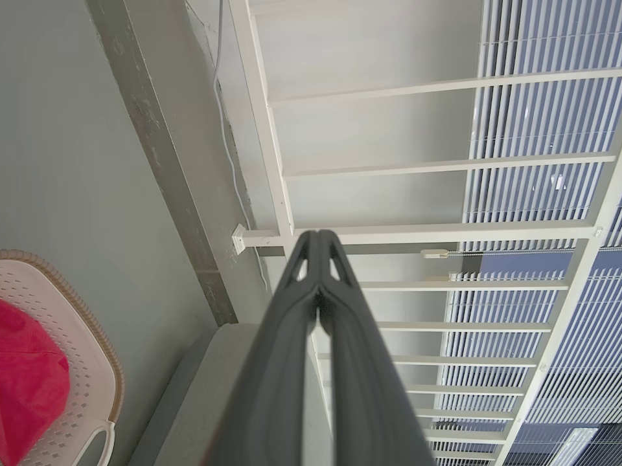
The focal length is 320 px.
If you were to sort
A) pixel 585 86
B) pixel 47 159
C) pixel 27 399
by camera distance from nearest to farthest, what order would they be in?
1. pixel 27 399
2. pixel 47 159
3. pixel 585 86

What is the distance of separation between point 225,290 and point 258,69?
1.926 ft

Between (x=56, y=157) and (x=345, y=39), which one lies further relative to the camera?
(x=345, y=39)

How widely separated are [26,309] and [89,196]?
0.238 metres

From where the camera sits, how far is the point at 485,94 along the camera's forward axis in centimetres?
77.7

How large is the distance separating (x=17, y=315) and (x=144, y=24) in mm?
551

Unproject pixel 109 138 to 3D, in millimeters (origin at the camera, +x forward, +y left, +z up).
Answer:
(593, 387, 182)

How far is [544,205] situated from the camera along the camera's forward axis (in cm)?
91.5

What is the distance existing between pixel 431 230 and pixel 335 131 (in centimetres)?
42.5

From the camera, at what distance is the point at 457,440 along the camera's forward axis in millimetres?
1352

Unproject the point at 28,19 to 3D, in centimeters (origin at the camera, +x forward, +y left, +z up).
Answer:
(43.3, 42.3, 31.9)

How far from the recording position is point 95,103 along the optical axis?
559 millimetres

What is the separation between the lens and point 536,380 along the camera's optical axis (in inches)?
43.42

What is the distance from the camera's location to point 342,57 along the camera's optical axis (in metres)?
0.876

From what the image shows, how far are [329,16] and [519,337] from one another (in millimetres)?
1216

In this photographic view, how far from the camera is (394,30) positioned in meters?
0.822

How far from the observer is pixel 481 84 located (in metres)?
0.663

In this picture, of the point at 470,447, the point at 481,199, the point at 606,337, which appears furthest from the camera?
the point at 470,447

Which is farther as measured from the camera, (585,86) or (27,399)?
(585,86)

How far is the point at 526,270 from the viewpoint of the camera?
1.030 m

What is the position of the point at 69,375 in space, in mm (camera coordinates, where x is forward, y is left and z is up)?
(421, 328, -195)

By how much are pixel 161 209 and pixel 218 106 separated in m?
0.350

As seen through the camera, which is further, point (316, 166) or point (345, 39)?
point (316, 166)
